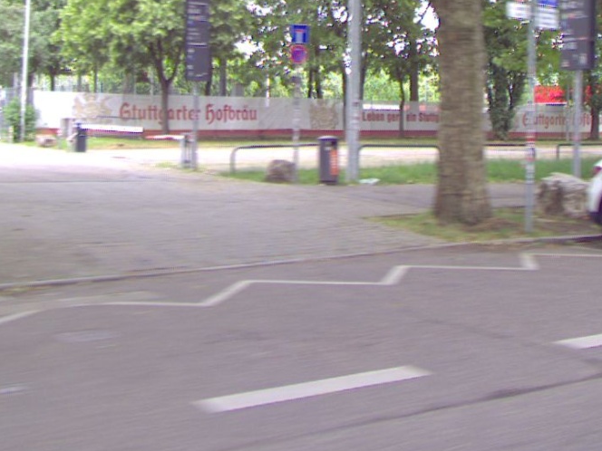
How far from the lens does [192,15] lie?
23.9m

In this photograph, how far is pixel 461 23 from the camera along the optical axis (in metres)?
13.7

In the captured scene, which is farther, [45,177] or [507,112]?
[507,112]

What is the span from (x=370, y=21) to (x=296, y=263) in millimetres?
41163

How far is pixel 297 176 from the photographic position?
2050cm

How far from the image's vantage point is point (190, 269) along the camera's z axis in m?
9.91

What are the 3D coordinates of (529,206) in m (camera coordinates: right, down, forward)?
(3.98, -0.36, 16.01)

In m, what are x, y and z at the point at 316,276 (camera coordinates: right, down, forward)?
(0.16, 0.50, 9.38)

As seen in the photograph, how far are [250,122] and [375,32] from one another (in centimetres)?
806

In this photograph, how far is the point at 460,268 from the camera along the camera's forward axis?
32.0 ft

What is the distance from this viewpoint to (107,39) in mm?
39286

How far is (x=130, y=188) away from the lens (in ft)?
55.0

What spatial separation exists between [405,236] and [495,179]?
29.5 feet

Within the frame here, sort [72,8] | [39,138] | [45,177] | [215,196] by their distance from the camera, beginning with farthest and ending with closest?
[72,8] → [39,138] → [45,177] → [215,196]

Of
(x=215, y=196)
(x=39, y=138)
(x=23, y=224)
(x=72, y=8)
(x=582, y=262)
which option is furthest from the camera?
(x=72, y=8)

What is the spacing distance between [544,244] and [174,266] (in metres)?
4.87

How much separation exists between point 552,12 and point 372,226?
4129 mm

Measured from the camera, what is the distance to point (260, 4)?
53.2m

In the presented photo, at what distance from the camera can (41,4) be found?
164ft

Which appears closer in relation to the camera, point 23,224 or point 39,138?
point 23,224

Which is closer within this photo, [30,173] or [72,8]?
[30,173]

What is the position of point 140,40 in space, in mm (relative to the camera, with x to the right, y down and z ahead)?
(-7081, -7802, 38415)

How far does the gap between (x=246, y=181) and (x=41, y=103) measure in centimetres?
2448
